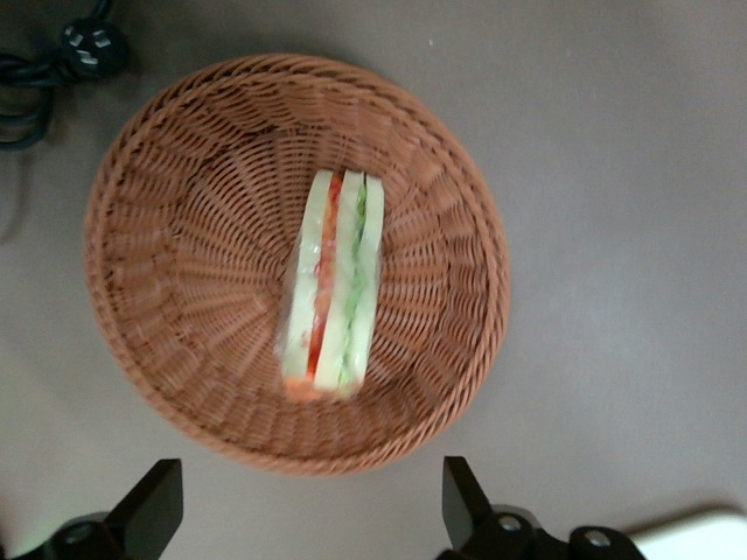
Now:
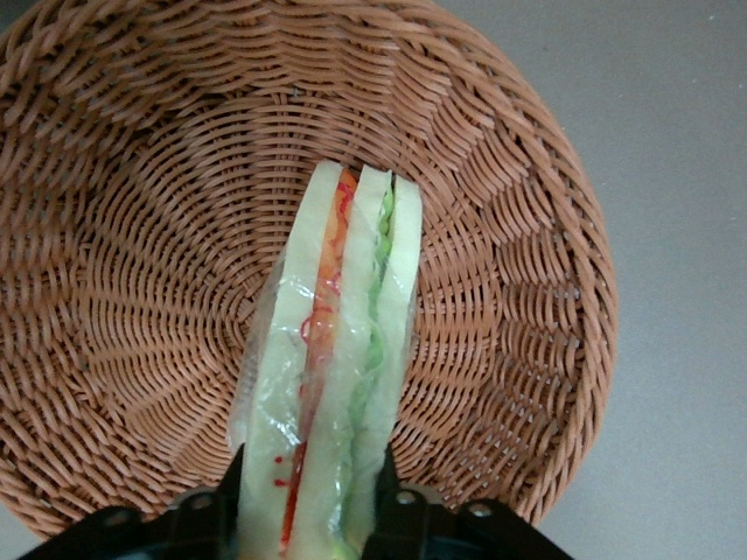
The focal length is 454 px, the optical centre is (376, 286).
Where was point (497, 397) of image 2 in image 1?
[450, 317]
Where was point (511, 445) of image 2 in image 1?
[457, 345]
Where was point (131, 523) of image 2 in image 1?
on the gripper
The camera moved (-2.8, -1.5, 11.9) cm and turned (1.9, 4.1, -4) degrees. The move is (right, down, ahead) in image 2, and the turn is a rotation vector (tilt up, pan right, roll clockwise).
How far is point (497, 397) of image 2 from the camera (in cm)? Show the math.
Same point in image 1: (450, 317)
Lens distortion: small
Corrected for the turn = (450, 317) rotated by (-1.9, -4.1, 4) degrees = (414, 336)
Disparity in x = 414 - 497 = -83 px
Pixels from centre = 414 - 376 = 38 px
Depth = (focal length * move right - pixels from centre * move ahead) / disparity = (454 * (-2.8) - 38 * 11.9) / (-83) = (-1271.2 - 452.2) / (-83) = -1723.4 / (-83) = 20.8 cm
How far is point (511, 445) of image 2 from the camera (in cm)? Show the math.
Same point in image 1: (457, 345)
Lens distortion: small
Corrected for the turn = (457, 345) rotated by (-1.9, -4.1, 4) degrees = (419, 364)
Disparity in x = 419 - 511 = -92 px
Pixels from centre = 419 - 376 = 43 px
Depth = (focal length * move right - pixels from centre * move ahead) / disparity = (454 * (-2.8) - 43 * 11.9) / (-92) = (-1271.2 - 511.7) / (-92) = -1782.9 / (-92) = 19.4 cm
